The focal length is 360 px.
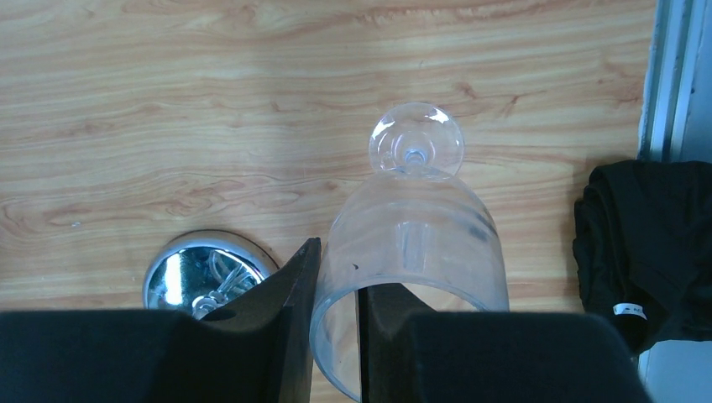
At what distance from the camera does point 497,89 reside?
0.961ft

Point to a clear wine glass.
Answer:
(413, 235)

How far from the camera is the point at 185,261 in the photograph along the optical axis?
1.108 ft

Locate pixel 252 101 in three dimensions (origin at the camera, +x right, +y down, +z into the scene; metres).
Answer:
(-0.086, -0.084, 0.309)

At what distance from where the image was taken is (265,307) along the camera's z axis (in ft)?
0.25

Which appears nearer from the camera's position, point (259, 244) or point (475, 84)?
point (475, 84)

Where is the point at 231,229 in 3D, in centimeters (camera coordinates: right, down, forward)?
(-11.6, 2.9, 34.6)

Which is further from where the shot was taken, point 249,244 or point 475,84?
point 249,244

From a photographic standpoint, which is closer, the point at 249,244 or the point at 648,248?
the point at 648,248

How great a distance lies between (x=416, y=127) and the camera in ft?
0.85

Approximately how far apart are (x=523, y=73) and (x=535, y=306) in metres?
0.22

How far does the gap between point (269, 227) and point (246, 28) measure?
6.82 inches

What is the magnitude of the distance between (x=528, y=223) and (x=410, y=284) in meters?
0.26

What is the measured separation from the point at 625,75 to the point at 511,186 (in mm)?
120

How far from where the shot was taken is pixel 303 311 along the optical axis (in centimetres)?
8.6

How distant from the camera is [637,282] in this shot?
0.25 metres

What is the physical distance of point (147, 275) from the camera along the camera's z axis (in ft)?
1.14

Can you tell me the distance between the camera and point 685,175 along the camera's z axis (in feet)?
0.90
